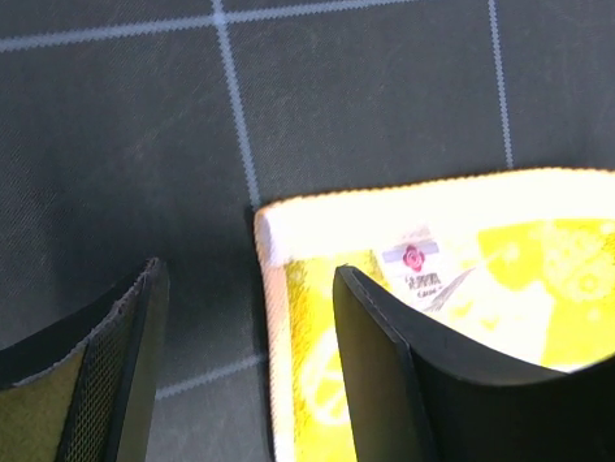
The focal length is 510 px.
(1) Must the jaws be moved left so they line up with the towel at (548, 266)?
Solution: No.
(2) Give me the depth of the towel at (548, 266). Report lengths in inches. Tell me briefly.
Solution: Roughly 8.2 inches from the viewpoint.
